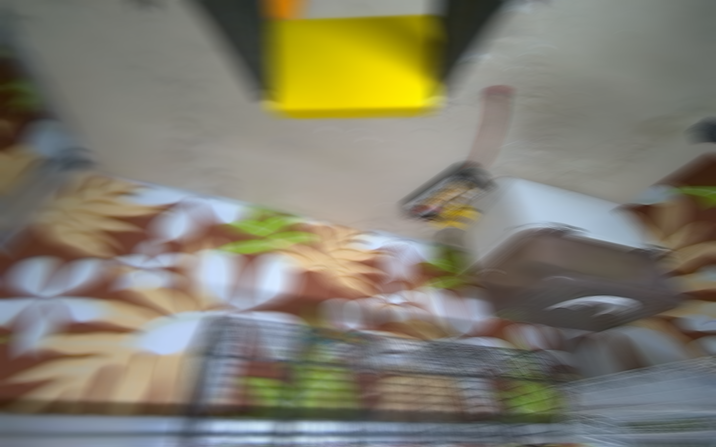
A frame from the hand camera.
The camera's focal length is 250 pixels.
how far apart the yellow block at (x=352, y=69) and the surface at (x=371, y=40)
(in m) 0.011m
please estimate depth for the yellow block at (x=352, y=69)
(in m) 0.089m
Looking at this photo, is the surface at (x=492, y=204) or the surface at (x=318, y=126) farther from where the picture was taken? the surface at (x=492, y=204)
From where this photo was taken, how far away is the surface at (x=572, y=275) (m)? 0.379m
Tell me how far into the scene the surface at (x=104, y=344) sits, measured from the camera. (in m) 0.383m
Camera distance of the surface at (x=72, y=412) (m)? 0.333m
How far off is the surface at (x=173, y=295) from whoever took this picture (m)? 0.449m
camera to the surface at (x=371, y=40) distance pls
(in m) 0.088m
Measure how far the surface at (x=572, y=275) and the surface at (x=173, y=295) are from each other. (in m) 0.660m
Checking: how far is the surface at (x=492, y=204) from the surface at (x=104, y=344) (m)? 0.705m
